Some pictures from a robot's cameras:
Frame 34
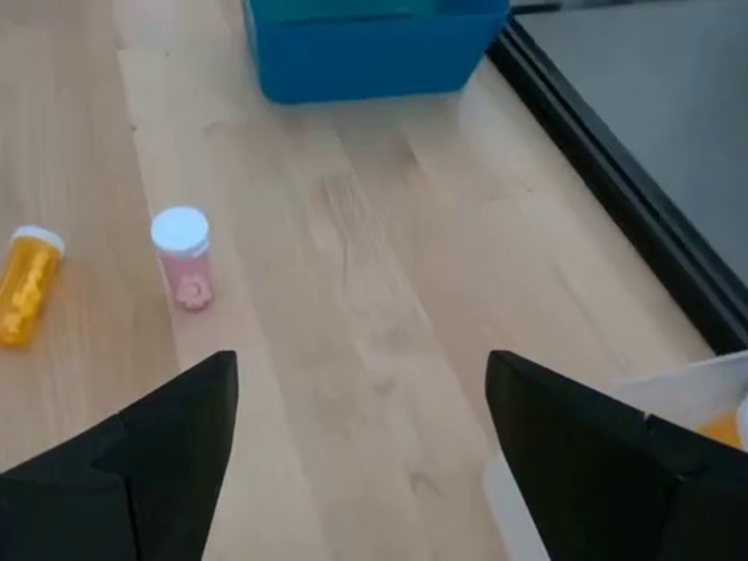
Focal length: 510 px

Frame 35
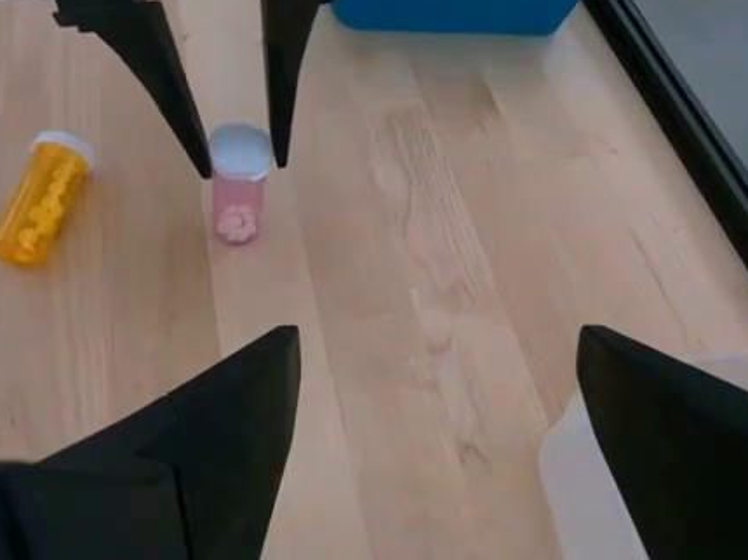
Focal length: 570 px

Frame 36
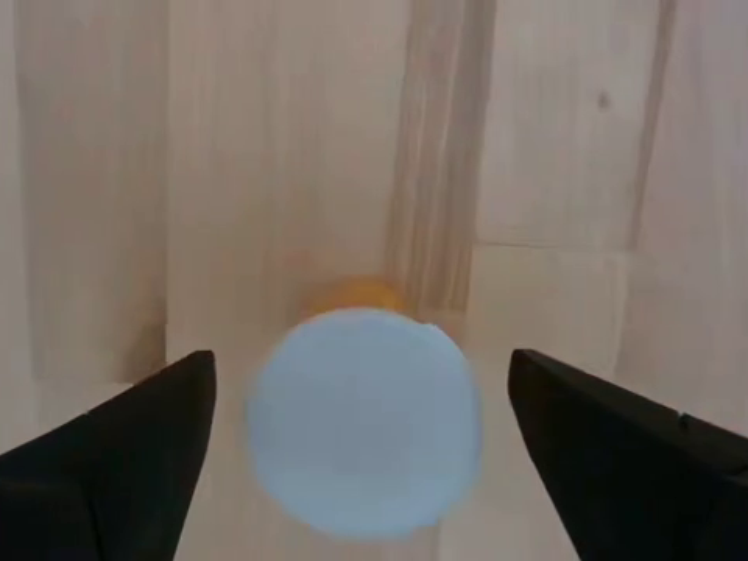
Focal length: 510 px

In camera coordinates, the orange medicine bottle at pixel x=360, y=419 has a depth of 92 mm.
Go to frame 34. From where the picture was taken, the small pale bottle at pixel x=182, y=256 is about 231 mm away.
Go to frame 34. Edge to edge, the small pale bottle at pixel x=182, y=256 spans 23 mm.
